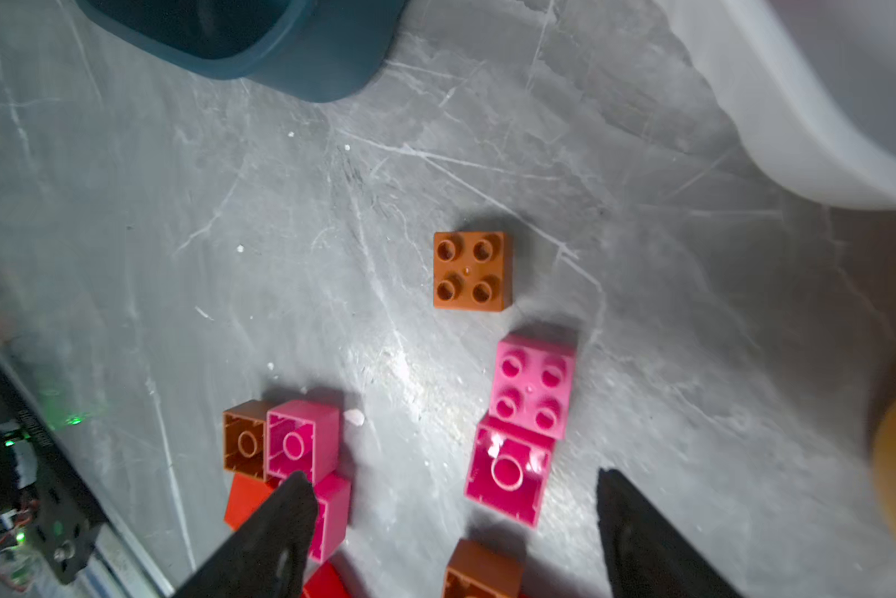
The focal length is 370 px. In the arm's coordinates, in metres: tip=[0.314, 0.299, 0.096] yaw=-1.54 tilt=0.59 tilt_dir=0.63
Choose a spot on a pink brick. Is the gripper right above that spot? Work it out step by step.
Pink brick: pixel (532, 365)
Spot straight below the gripper: (506, 415)
Error right in the picture: about 0.010 m
Error up in the picture: about 0.020 m
Picture right, in the arm's axes = (cos(yaw), sin(yaw)) = (cos(-1.54), sin(-1.54)) = (0.031, -1.000)
Picture up, in the arm's axes = (-sin(yaw), cos(yaw)) = (1.000, 0.031)
Move = error right * picture right + error up * picture up = 0.010 * (0.031, -1.000) + 0.020 * (1.000, 0.031) = (0.020, -0.009) m
Goal = tip + move = (0.314, 0.299) + (0.020, -0.009) = (0.334, 0.290) m
Distance to move = sqrt(0.020^2 + (-0.009)^2) = 0.022 m
Lined up (within 0.02 m)? 0.022 >= 0.02, so no
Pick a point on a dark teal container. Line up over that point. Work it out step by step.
Dark teal container: pixel (285, 20)
Spot straight below the gripper: (506, 415)
Error right in the picture: about -0.067 m
Error up in the picture: about 0.134 m
Picture right, in the arm's axes = (cos(yaw), sin(yaw)) = (cos(-1.54), sin(-1.54)) = (0.031, -1.000)
Picture up, in the arm's axes = (-sin(yaw), cos(yaw)) = (1.000, 0.031)
Move = error right * picture right + error up * picture up = -0.067 * (0.031, -1.000) + 0.134 * (1.000, 0.031) = (0.132, 0.071) m
Goal = tip + move = (0.314, 0.299) + (0.132, 0.071) = (0.446, 0.370) m
Distance to move = sqrt(0.132^2 + 0.071^2) = 0.150 m
Lined up to begin with (within 0.02 m)? 0.150 >= 0.02, so no
